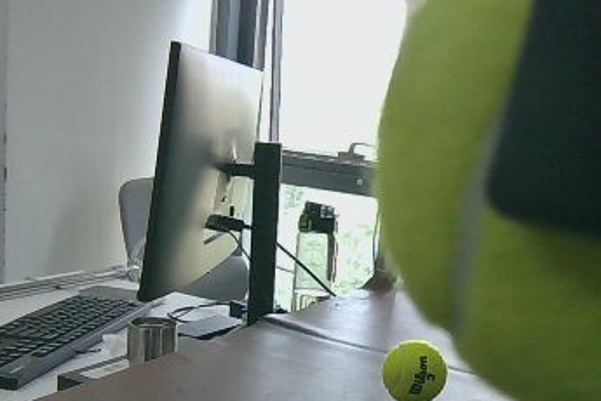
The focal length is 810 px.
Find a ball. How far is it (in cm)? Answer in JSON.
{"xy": [415, 372], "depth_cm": 82.0}
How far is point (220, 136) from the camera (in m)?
1.185
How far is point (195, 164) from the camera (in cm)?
107.5
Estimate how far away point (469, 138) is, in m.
0.138
